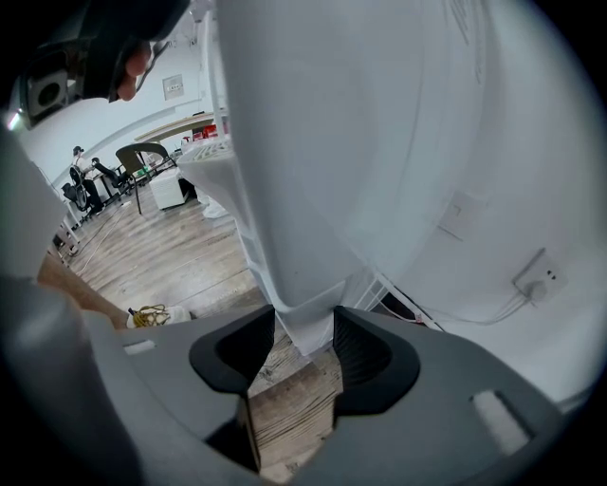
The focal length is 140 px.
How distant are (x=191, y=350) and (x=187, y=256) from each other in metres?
0.764

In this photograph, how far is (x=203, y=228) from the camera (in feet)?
2.468

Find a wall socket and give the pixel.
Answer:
[541,276]

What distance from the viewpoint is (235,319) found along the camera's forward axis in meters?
0.066

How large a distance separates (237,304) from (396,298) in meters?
0.508

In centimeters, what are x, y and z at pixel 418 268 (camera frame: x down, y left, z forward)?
(7.1, -27.4, 28.1)

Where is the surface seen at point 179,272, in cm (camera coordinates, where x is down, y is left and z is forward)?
(15.6, 55.5, 51.7)

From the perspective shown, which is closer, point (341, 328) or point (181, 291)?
point (341, 328)

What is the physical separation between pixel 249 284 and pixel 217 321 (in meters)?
0.476

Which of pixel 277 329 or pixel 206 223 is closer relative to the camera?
pixel 277 329

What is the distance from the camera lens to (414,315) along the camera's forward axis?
0.303m

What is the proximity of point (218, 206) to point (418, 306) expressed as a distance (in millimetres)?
1078

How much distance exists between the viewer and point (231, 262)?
568 millimetres

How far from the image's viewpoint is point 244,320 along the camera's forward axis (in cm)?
6.7

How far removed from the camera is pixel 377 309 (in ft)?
1.310

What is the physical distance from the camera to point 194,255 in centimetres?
59.4

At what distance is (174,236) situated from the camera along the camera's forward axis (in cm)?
70.3

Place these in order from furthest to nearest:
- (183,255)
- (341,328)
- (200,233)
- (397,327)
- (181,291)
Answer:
(200,233) > (183,255) > (181,291) > (341,328) > (397,327)
